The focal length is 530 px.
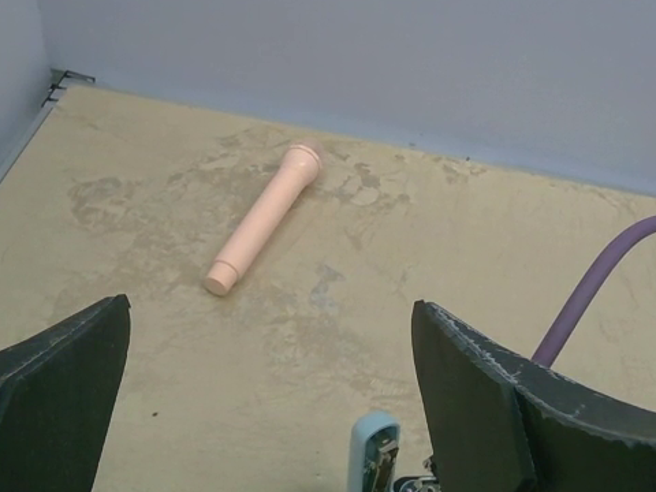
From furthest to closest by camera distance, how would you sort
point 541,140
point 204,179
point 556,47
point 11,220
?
point 541,140, point 556,47, point 204,179, point 11,220

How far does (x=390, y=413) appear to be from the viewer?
462 mm

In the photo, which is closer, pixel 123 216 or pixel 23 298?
pixel 23 298

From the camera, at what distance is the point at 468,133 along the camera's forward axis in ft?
2.46

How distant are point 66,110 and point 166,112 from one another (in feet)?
0.39

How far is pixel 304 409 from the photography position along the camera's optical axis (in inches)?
17.55

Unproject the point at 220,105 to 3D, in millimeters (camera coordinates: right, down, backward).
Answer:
(-145, -188, -703)

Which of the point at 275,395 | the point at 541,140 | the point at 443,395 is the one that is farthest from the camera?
the point at 541,140

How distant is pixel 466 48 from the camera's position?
659 millimetres

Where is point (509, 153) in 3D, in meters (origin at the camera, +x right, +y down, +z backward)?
(0.257, -0.132, -0.766)

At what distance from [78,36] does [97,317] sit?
66.4 cm

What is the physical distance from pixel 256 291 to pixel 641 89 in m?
0.56

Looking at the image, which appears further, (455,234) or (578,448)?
(455,234)

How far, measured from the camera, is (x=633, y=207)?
759 mm

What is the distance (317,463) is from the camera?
418mm

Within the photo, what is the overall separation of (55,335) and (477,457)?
8.6 cm

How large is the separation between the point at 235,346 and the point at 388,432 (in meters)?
0.18

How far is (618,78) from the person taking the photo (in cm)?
68.3

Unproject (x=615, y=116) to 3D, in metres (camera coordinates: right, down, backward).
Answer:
(0.386, -0.174, -0.724)

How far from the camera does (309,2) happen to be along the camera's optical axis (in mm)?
620

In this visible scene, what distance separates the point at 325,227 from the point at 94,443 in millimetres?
482

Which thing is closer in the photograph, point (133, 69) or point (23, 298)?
point (23, 298)

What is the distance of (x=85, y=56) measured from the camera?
0.68m
